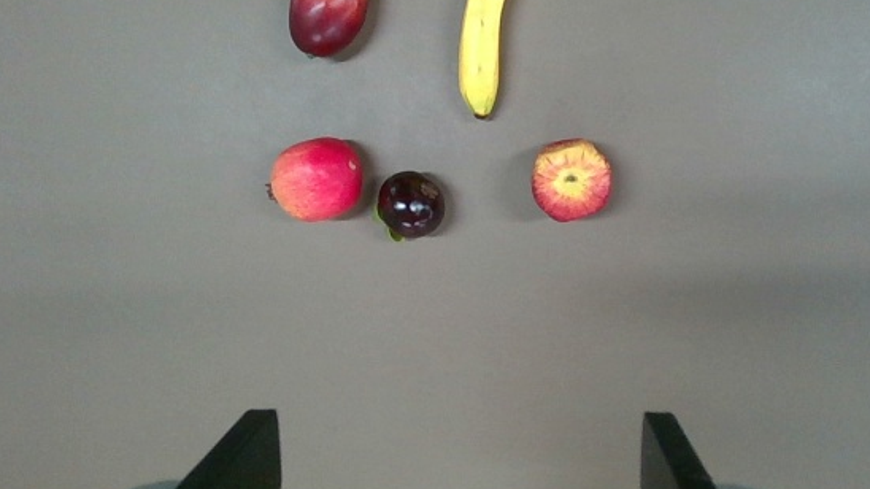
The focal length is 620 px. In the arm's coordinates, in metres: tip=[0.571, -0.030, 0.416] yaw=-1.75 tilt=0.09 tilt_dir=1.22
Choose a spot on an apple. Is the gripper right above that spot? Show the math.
Apple: at (573, 169)
Spot straight below the gripper: (527, 244)
Offset right in the picture ≈ 0.042 m
Offset up in the picture ≈ 0.070 m
Picture right, in the arm's axes = (cos(yaw), sin(yaw)) = (cos(-1.75), sin(-1.75)) = (-0.178, -0.984)
Picture up, in the arm's axes = (-sin(yaw), cos(yaw)) = (0.984, -0.178)
Move = offset right × picture right + offset up × picture up = 0.042 × (-0.178, -0.984) + 0.070 × (0.984, -0.178) = (0.061, -0.054) m
New position = tip + move = (0.571, -0.030) + (0.061, -0.054) = (0.632, -0.084) m
Length of the move = √(0.061² + (-0.054)²) = 0.081 m
Lined up (within 0.02 m)? 0.081 ≥ 0.02, so no
